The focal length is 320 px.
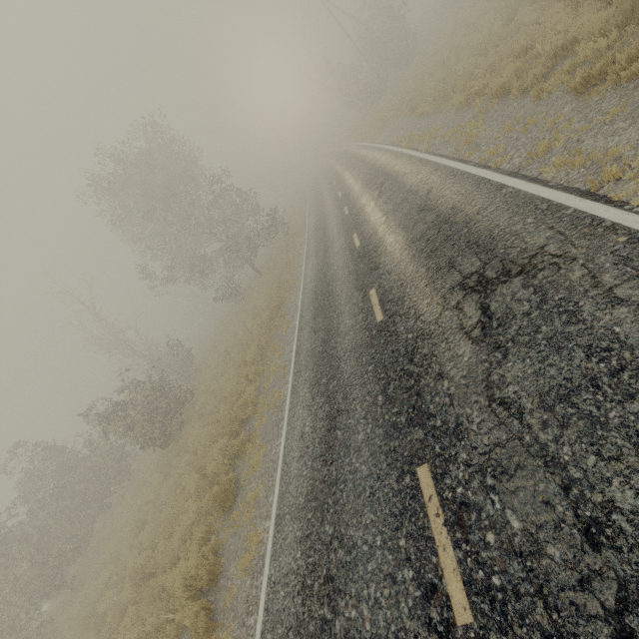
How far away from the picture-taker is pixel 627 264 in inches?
140

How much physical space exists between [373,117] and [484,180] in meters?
24.5

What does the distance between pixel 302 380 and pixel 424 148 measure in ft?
32.0

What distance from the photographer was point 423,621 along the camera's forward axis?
10.0 feet

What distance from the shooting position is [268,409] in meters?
10.1

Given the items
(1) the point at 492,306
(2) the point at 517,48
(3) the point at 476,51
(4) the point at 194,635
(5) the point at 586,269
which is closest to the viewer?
(5) the point at 586,269

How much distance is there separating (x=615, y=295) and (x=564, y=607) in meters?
2.96

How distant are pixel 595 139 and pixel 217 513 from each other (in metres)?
11.6

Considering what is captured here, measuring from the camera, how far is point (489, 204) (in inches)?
251

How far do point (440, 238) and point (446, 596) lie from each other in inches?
243

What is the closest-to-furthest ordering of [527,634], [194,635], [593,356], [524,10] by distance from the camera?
[527,634] → [593,356] → [194,635] → [524,10]

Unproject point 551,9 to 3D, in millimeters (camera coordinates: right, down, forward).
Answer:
(6556, -8756, 9023)

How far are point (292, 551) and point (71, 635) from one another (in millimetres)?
16058

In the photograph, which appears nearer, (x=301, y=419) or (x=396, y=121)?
(x=301, y=419)

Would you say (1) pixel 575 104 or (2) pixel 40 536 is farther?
(2) pixel 40 536

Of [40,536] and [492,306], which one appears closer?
[492,306]

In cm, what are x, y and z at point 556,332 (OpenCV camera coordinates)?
(274, 16, 370)

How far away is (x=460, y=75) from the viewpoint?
13.5 meters

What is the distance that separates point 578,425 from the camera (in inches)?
118

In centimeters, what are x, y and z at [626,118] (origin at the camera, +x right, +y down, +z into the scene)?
(486, -318, 505)

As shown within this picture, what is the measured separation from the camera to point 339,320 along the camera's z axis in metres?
8.84

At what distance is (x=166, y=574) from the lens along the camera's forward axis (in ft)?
29.0
